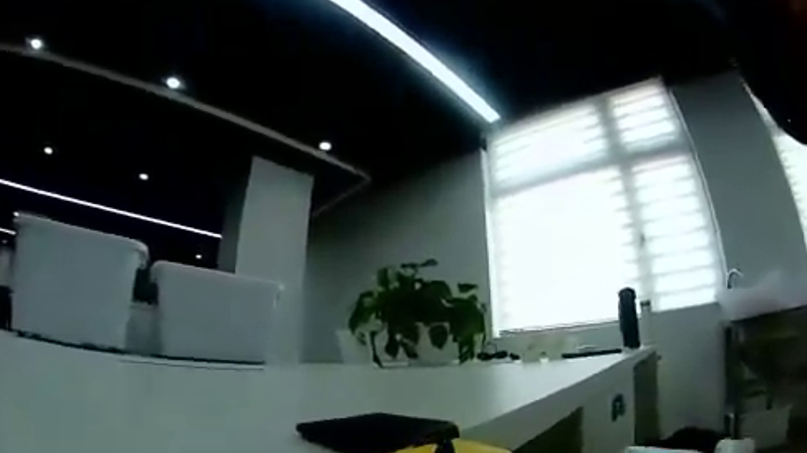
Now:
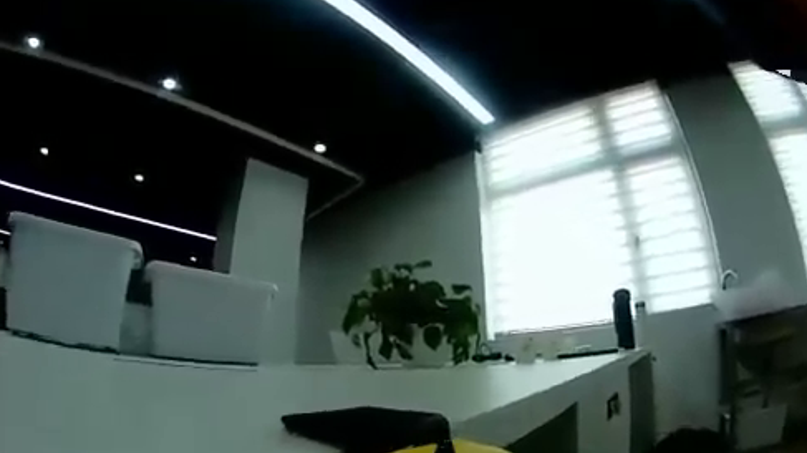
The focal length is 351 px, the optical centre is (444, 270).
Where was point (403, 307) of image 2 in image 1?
[409, 306]
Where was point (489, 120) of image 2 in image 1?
[495, 118]
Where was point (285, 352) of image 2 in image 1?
[291, 350]
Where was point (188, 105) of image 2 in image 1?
[192, 104]
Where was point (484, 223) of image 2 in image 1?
[489, 221]
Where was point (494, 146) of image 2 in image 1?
[499, 144]
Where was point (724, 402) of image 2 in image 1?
[729, 402]
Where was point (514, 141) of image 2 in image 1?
[519, 139]
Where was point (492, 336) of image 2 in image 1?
[498, 334]
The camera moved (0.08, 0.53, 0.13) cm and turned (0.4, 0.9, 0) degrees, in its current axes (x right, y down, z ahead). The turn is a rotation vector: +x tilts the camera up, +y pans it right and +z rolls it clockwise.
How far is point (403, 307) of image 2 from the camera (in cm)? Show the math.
Match in image 1: (409, 306)
Lens distortion: small
Corrected for the turn = (409, 306) rotated by (-0.4, -0.9, 0) degrees = (403, 309)
Shift in y = 309 - 307 = 2 px, too small to triangulate
Depth by eye ≈ 101.2 cm
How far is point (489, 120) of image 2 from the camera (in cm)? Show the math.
Match in image 1: (495, 118)
Lens distortion: too large to triangulate
Depth by eye ≈ 285.4 cm
